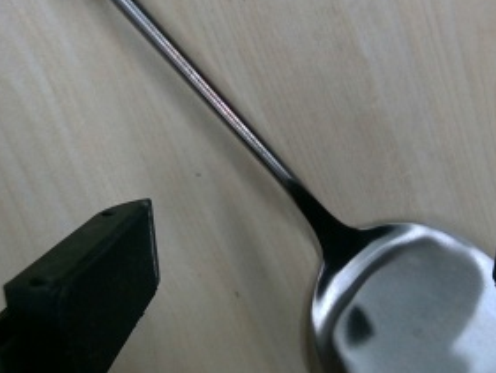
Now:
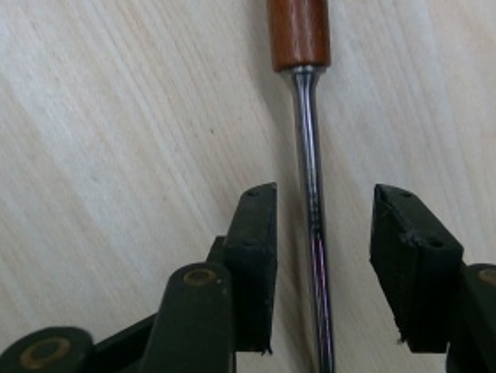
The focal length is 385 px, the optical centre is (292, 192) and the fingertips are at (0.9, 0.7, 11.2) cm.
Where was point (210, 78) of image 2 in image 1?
out of view
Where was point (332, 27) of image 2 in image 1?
out of view
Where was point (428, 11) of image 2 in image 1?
out of view
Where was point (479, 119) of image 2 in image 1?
[475, 14]
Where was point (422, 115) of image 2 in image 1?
[425, 5]
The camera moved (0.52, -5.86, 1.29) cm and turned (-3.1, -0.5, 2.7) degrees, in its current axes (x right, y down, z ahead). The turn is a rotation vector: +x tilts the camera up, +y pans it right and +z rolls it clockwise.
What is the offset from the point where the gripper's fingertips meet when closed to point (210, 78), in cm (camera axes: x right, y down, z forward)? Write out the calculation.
Match in image 1: out of view, so can't triangulate
Depth by eye ≈ 12.1 cm
Right of the camera = (x - centre x) * depth / focal length = (210 - 292) * 12.1 / 385 = -2.6 cm
Down from the camera = (y - centre y) * depth / focal length = (78 - 192) * 12.1 / 385 = -3.6 cm
From the fingertips = (right, down, depth) - fingertips = (-2.6, -3.6, 12.1) - (0.9, 0.7, 11.2) = (-3.5, -4.3, 0.9) cm
Between the fingers? no
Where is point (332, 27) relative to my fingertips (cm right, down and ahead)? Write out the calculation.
Match in image 1: out of view, so can't triangulate
Depth by eye ≈ 12.7 cm
Right of the camera = (x - centre x) * depth / focal length = (332 - 292) * 12.7 / 385 = 1.3 cm
Down from the camera = (y - centre y) * depth / focal length = (27 - 192) * 12.7 / 385 = -5.4 cm
From the fingertips = (right, down, depth) - fingertips = (1.3, -5.4, 12.7) - (0.9, 0.7, 11.2) = (0.4, -6.1, 1.5) cm
Between the fingers? no
